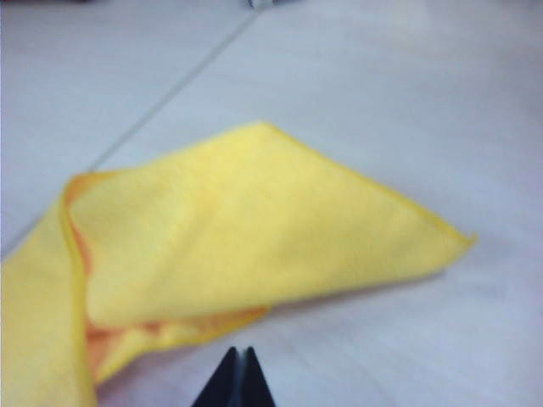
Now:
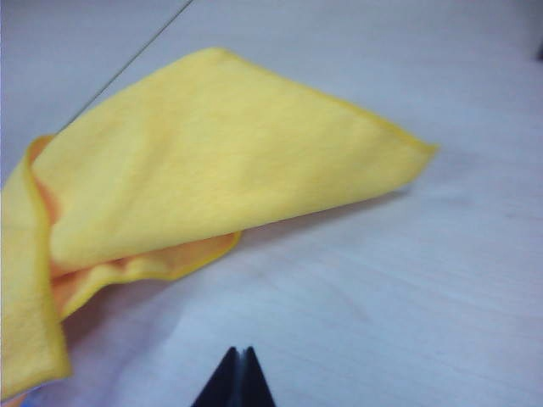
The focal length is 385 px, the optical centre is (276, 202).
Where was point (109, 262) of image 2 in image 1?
[144, 325]
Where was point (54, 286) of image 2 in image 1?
[88, 345]
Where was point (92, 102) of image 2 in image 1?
[127, 135]
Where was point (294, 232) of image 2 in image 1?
[324, 304]
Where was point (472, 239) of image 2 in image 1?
[500, 333]
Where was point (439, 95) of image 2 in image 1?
[474, 169]
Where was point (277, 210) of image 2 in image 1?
[312, 288]
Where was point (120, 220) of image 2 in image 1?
[159, 287]
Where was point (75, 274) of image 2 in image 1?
[108, 334]
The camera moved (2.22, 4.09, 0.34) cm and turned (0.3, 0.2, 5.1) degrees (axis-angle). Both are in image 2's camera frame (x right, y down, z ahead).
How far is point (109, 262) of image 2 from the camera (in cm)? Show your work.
In image 1: (144, 325)
Lens distortion: small
With the camera's turn undone = (144, 325) rotated by (-0.3, -0.2, -5.1) degrees = (154, 339)
Disparity in y = 339 − 262 = 77 px
Pixels from centre = 339 − 202 = 137 px
Depth = (focal length × move down − pixels from centre × move ahead) / disparity = (385 × 4.09 − 137 × 0.34) / 77 = (1574.65 − 46.58) / 77 = 1528.07 / 77 = 19.8 cm
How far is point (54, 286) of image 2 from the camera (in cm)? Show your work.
In image 1: (88, 345)
Lens distortion: small
With the camera's turn undone = (88, 345) rotated by (-0.3, -0.2, -5.1) degrees = (100, 364)
Disparity in y = 364 − 286 = 78 px
Pixels from centre = 364 − 202 = 162 px
Depth = (focal length × move down − pixels from centre × move ahead) / disparity = (385 × 4.09 − 162 × 0.34) / 78 = (1574.65 − 55.08) / 78 = 1519.57 / 78 = 19.5 cm
